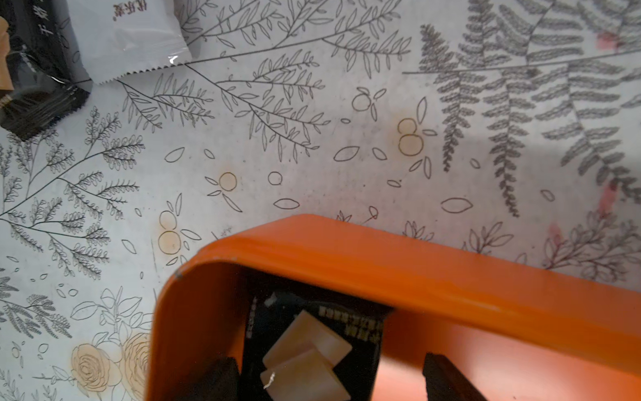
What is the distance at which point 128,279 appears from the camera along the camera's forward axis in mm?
142

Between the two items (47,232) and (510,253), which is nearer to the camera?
(510,253)

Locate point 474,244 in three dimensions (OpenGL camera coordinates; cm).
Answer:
(5.7, -1.5, -10.1)

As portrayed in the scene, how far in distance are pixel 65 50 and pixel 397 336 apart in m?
0.200

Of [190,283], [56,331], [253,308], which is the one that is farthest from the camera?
[56,331]

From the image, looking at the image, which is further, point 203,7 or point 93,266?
point 93,266

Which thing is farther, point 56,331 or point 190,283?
point 56,331

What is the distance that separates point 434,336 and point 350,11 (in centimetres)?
12.0

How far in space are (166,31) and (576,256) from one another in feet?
0.566

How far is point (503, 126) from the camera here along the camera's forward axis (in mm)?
97

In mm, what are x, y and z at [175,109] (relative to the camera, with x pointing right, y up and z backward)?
(-66, 38, -129)

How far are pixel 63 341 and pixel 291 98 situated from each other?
0.178m

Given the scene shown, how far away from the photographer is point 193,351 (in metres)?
0.076

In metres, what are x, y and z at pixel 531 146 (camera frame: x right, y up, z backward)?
(0.073, 0.018, -0.095)

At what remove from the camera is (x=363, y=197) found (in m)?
0.110

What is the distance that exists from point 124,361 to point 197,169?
0.105 meters

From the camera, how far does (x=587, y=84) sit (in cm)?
9.0

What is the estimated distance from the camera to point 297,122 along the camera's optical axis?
115 millimetres

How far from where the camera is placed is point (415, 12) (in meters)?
0.102

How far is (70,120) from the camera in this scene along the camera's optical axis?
14.5 cm

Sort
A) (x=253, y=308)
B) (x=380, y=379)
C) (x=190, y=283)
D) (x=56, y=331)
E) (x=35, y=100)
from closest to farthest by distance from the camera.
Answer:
(x=190, y=283) < (x=253, y=308) < (x=380, y=379) < (x=35, y=100) < (x=56, y=331)

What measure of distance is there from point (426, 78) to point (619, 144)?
65mm

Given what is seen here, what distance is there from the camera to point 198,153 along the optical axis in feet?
0.418
